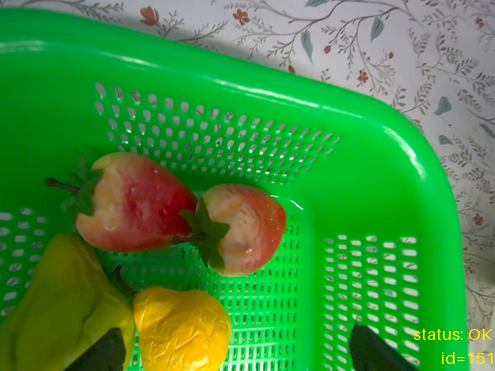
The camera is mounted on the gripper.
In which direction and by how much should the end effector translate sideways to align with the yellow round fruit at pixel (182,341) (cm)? left by 2.9 centimetres
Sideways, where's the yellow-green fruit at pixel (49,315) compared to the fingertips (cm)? left by 8.8 centimetres
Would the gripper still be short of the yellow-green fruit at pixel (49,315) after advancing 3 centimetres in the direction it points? no
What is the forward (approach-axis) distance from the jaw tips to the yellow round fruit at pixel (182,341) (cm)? 2.2 centimetres
